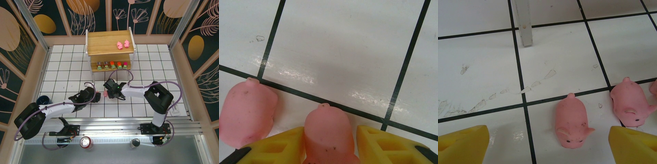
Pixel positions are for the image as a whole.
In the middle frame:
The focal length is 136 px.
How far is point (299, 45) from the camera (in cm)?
10.0
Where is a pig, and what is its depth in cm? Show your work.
Location: (328, 136)
Endpoints: (304, 133), (352, 133)
Size in pixels = 352 - 304 = 48 px
Real size ≈ 2.9 cm
Depth = focal length × real size / size in pixels = 136 × 2.9 / 48 = 8.2 cm
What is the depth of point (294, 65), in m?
0.100
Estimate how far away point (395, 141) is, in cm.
6.8
